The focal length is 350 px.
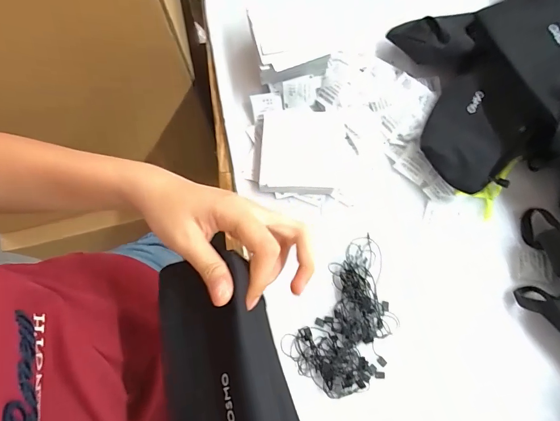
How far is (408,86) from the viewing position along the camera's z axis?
460 mm

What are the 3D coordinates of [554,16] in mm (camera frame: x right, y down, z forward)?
(304, -215, 390)

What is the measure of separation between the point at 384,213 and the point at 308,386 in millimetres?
213

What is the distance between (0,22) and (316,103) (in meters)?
0.374

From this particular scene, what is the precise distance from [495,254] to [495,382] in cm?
13.9

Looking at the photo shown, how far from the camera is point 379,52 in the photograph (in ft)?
1.680

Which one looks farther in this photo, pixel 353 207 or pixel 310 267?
pixel 353 207

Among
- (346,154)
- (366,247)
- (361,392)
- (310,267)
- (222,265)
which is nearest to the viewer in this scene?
(222,265)

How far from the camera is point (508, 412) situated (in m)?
0.367

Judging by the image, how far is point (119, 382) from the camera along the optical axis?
28.0 centimetres

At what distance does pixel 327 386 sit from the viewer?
1.167 feet

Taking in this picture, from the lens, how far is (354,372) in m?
0.364

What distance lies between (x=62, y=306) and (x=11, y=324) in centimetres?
6.6

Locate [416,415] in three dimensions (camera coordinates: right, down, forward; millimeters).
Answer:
(139, 209, 358)

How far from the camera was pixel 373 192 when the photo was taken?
0.435 m

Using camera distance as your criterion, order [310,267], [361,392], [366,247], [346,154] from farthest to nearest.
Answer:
[346,154], [366,247], [361,392], [310,267]

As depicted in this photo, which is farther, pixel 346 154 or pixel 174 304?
pixel 346 154

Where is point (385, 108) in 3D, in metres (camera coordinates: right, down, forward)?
(0.138, -0.133, 0.459)

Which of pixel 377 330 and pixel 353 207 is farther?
pixel 353 207

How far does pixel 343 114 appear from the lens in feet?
1.500

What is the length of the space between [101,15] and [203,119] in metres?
0.714

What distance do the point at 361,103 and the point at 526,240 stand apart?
0.256 m

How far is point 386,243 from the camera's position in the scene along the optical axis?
0.417 m
